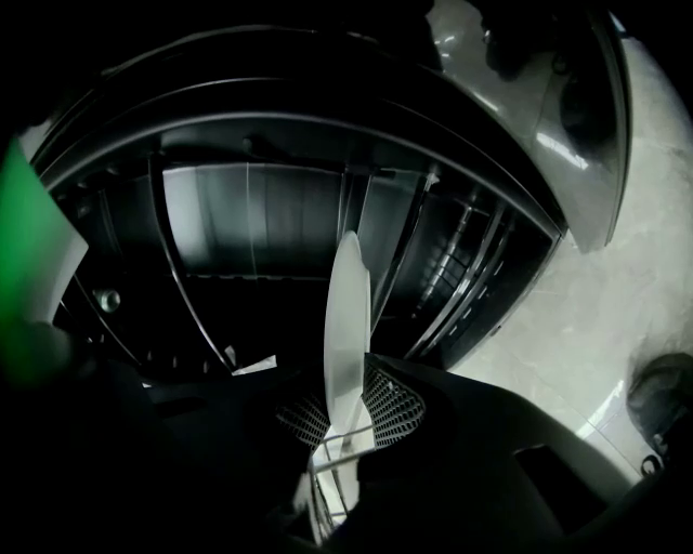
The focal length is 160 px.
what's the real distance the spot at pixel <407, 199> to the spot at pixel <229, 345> Looks like 37.5 centimeters.
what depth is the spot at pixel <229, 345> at Depth: 22.5 centimeters.
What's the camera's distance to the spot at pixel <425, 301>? It's roughly 36.0 centimeters from the lens.
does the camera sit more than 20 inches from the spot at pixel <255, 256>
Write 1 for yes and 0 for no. 0
